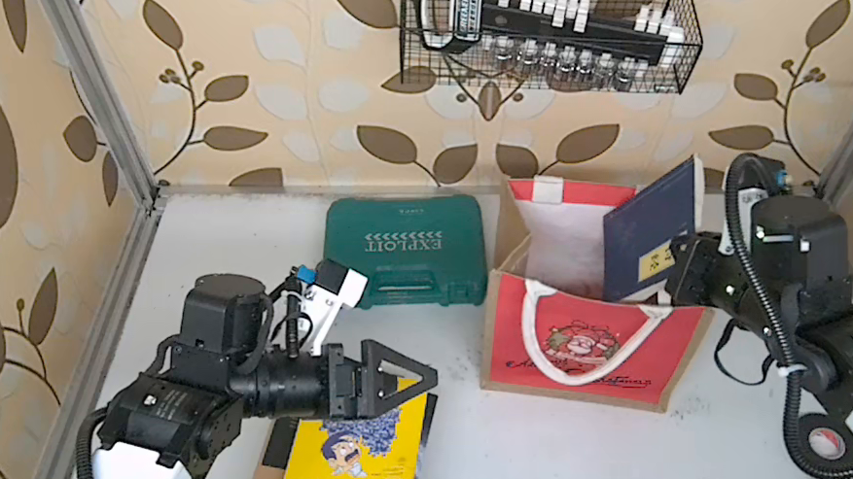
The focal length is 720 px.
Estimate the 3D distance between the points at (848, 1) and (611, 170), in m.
0.408
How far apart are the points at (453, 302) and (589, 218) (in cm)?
24.6
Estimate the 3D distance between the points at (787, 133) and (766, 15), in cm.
24.4
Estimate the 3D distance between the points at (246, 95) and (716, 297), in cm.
77.1
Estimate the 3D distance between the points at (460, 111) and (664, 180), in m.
0.415
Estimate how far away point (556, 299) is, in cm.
80.4
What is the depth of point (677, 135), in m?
1.165
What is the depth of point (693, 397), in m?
0.967
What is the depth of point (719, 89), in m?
1.098
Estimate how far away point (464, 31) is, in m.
0.896
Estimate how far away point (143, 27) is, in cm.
102.3
